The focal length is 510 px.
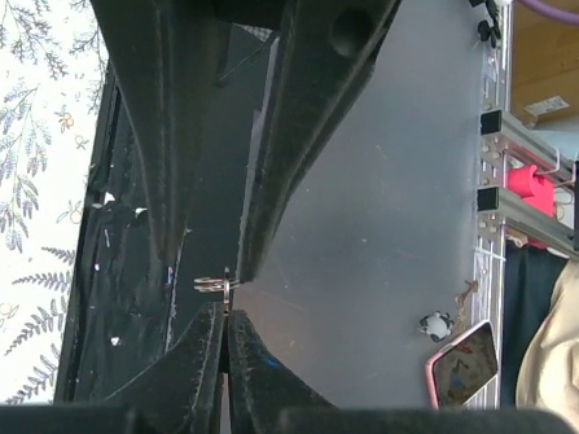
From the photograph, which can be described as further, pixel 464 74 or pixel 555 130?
pixel 555 130

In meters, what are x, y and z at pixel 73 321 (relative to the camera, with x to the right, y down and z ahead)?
(-0.141, 0.068, 0.314)

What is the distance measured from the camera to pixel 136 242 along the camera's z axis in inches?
13.92

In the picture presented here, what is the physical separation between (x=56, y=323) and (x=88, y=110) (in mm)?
144

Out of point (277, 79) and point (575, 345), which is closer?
point (277, 79)

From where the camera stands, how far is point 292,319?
1.465 ft

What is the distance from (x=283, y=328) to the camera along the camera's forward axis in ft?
1.437

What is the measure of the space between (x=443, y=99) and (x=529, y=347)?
1.596 ft

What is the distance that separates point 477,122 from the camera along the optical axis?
72.1 cm

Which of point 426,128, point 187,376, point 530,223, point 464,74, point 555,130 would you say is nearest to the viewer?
point 187,376

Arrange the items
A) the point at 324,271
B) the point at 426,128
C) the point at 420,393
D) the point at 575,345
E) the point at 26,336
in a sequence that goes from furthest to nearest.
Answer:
the point at 575,345 → the point at 426,128 → the point at 420,393 → the point at 324,271 → the point at 26,336

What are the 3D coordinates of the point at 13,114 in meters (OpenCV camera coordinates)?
(-0.171, -0.064, 0.302)

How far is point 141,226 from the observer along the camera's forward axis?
358 millimetres

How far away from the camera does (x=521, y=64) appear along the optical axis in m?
2.021

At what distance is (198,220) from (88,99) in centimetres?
11.8

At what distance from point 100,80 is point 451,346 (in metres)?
0.474

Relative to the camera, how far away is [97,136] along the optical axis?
34.1 cm

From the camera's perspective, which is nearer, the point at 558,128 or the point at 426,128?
the point at 426,128

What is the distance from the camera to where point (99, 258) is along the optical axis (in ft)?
1.092

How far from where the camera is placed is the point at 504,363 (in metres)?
0.902

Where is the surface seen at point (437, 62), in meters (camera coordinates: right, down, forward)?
(0.178, -0.187, 0.660)

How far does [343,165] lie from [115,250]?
0.843ft

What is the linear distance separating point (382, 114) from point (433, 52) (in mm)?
142
